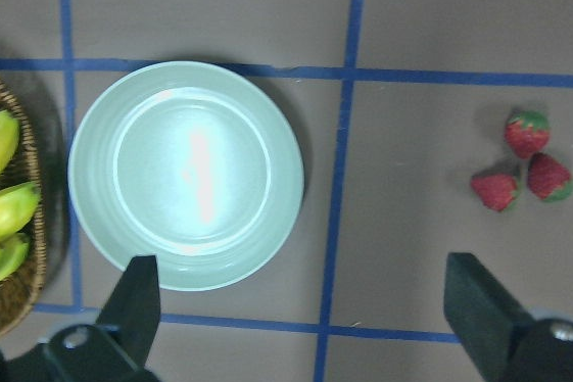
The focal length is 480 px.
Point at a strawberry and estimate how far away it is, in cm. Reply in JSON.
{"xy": [527, 128], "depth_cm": 36.4}
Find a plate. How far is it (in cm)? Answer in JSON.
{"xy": [187, 171], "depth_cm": 41.5}
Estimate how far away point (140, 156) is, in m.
0.414
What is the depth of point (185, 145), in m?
0.410
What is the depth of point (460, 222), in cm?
41.3
